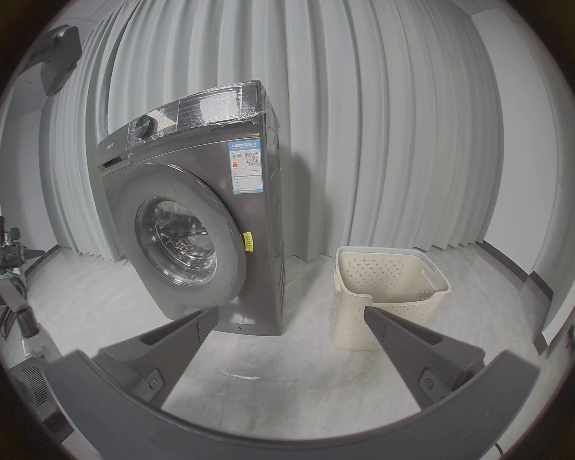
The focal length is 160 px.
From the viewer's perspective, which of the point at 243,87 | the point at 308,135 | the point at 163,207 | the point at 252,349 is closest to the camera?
the point at 243,87

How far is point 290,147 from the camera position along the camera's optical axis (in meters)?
0.810

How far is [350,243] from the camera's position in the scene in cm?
104.0

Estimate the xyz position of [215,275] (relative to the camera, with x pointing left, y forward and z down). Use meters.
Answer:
(0.220, 0.440, 0.141)

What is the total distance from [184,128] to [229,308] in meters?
0.551

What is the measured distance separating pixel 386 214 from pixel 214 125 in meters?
1.050

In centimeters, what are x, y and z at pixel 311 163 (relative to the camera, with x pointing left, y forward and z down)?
(-12.5, 79.3, -35.5)

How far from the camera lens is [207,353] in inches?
19.60

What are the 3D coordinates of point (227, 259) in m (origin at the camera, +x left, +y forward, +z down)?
(0.167, 0.410, 0.083)

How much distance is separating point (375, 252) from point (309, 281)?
1.463 feet

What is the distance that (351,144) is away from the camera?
2.526 feet

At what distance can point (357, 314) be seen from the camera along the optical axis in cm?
40.9

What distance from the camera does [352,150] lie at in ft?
2.566

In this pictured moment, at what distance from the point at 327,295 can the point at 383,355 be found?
0.402 m

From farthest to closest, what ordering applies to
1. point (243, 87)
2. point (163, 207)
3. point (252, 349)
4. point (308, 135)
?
point (308, 135)
point (252, 349)
point (163, 207)
point (243, 87)

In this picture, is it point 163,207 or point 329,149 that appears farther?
point 329,149

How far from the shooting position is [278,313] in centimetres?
51.8

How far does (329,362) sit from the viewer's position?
474 mm

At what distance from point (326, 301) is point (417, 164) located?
3.338ft

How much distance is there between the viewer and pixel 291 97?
68.8 centimetres

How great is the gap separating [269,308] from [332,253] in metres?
0.712

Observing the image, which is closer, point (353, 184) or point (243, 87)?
point (243, 87)

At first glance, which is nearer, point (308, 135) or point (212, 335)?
point (212, 335)
